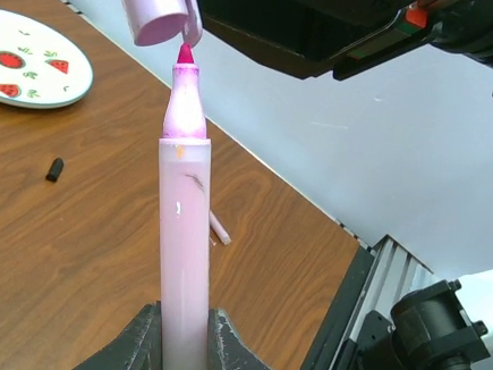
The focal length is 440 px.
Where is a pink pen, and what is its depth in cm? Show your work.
Location: (184, 142)
Edge pixels: (160, 222), (207, 222)
Apparent size = 207 - 160 = 47 px
Physical size ~ 1.3 cm
Depth = focal length * physical size / apparent size = 440 * 1.3 / 47 = 12.2 cm
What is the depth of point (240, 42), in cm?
15.3
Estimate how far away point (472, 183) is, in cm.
64.4
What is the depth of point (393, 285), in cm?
66.8
